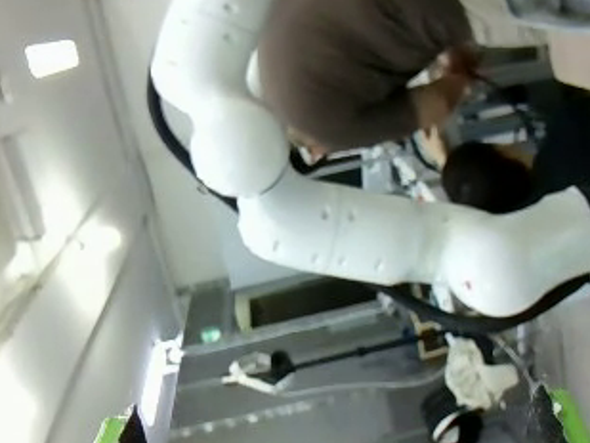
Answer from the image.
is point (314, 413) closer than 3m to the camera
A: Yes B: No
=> B: No
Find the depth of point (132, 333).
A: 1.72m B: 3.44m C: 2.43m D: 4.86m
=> D: 4.86m
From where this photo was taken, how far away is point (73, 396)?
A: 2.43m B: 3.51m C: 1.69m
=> B: 3.51m
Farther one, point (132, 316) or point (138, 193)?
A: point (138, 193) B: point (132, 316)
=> A: point (138, 193)
